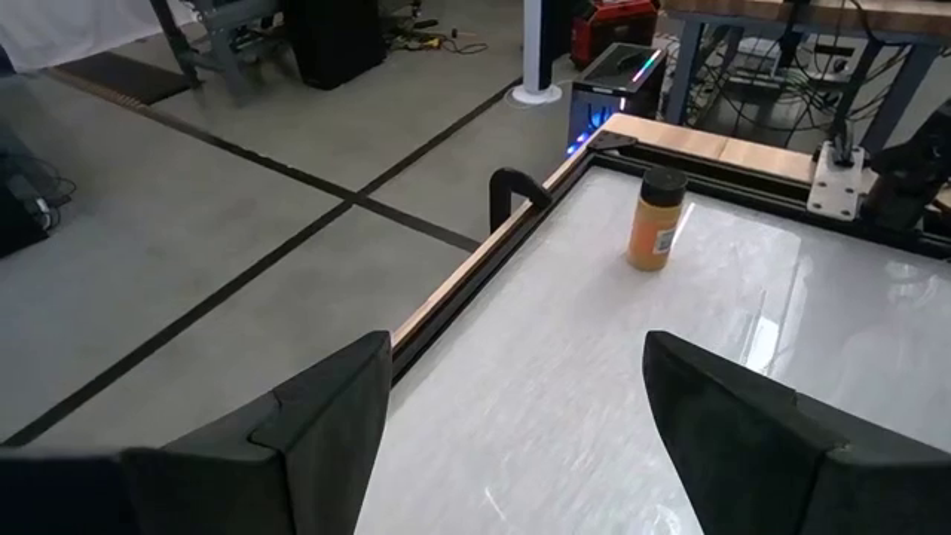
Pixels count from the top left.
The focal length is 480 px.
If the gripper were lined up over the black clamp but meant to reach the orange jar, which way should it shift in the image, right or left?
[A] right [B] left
[A]

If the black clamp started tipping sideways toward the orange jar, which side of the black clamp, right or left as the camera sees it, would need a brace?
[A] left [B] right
[B]

